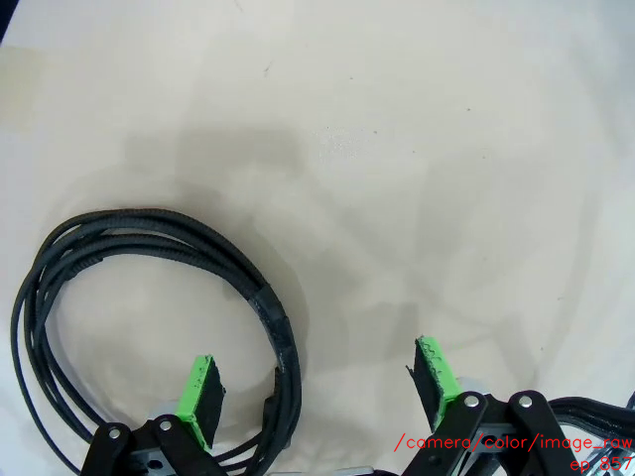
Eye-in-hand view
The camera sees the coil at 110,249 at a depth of 145mm.
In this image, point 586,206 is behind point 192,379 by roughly 69mm.
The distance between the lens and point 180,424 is 88mm.
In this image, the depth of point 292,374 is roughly 163mm.
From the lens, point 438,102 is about 155mm away.
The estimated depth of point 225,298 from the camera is 169mm.
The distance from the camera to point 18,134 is 132mm.
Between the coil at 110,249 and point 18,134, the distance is 85mm.
